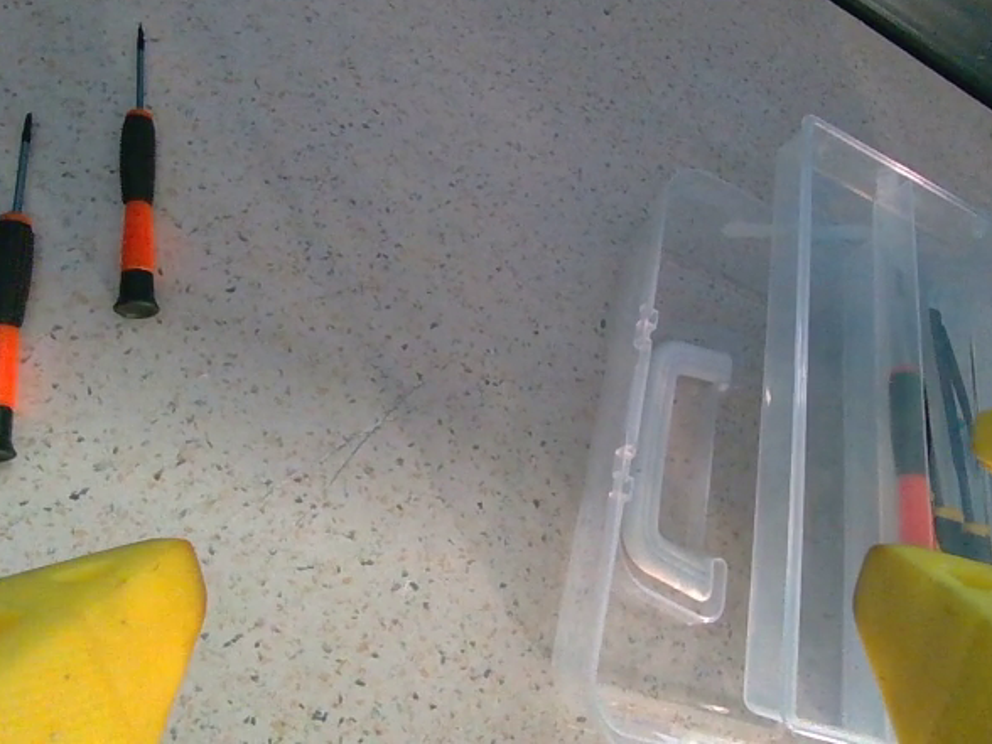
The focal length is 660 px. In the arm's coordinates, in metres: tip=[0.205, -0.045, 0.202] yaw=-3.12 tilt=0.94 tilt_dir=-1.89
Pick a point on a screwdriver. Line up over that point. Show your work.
Screwdriver: pixel (14, 237)
Where the gripper would land: (322, 596)
Offset right in the picture ≈ -0.131 m
Offset up in the picture ≈ 0.125 m
Picture right, in the arm's axes = (cos(yaw), sin(yaw)) = (cos(-3.12), sin(-3.12)) = (-1.000, -0.022)
Picture up, in the arm's axes = (-sin(yaw), cos(yaw)) = (0.022, -1.000)
Move = offset right × picture right + offset up × picture up = -0.131 × (-1.000, -0.022) + 0.125 × (0.022, -1.000) = (0.134, -0.122) m
New position = tip + move = (0.205, -0.045) + (0.134, -0.122) = (0.339, -0.167) m
Distance to move = √(0.134² + (-0.122)²) = 0.181 m
Lined up to begin with (within 0.02 m)? 0.181 ≥ 0.02, so no
